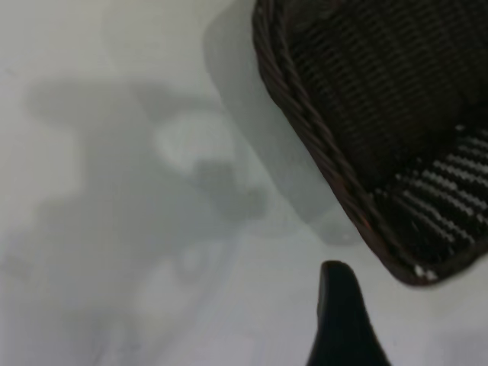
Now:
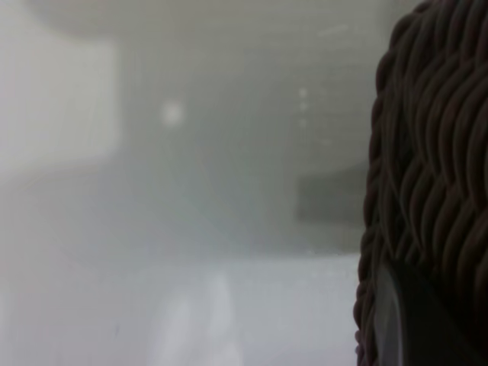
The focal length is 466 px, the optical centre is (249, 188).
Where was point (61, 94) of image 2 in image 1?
out of view
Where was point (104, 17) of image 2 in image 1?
out of view
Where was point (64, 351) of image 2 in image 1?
[187, 130]
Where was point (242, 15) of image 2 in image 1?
out of view
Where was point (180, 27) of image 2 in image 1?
out of view
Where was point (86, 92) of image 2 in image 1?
out of view
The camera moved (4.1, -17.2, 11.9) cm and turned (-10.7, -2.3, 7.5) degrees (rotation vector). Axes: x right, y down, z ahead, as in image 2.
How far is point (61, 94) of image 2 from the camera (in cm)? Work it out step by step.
In image 1: out of view, so can't triangulate
Depth: about 18.7 cm
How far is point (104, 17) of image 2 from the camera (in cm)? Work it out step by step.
In image 1: out of view, so can't triangulate
Depth: about 18.5 cm
